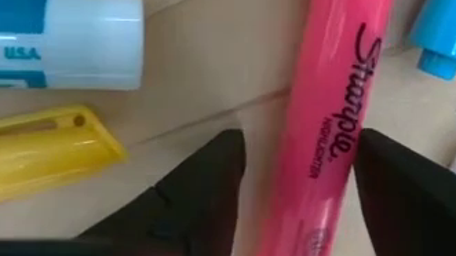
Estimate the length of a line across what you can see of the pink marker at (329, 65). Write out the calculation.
Physical span ~ 1.6 cm
Endpoints: (300, 58), (372, 76)
Span in the image = sqrt((372 - 300)**2 + (76 - 58)**2) = 74 px
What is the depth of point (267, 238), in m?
0.103
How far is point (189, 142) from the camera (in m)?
0.104
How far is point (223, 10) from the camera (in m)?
0.098
